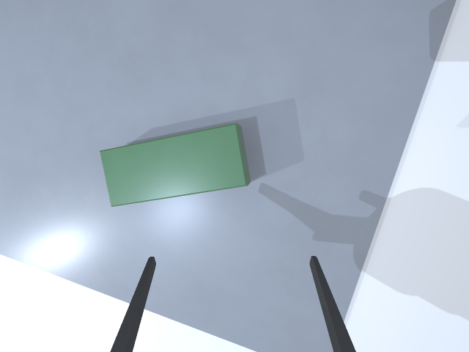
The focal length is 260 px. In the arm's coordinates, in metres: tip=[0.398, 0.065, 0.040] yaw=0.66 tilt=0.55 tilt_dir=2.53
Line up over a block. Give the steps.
Block: at (176, 166)
Where the gripper would land: (251, 215)
Offset right in the image ≈ -0.061 m
Offset up in the image ≈ 0.047 m
Image right, in the arm's axes = (cos(yaw), sin(yaw)) = (cos(0.66), sin(0.66)) = (0.790, 0.613)
Image up, in the arm's axes = (-sin(yaw), cos(yaw)) = (-0.613, 0.790)
Move = offset right × image right + offset up × image up = -0.061 × (0.790, 0.613) + 0.047 × (-0.613, 0.790) = (-0.077, 0.000) m
Goal = tip + move = (0.398, 0.065) + (-0.077, 0.000) = (0.321, 0.065) m
Length of the move = √((-0.077)² + 0.000²) = 0.077 m
Lined up already (within 0.02 m)? 0.077 ≥ 0.02, so no
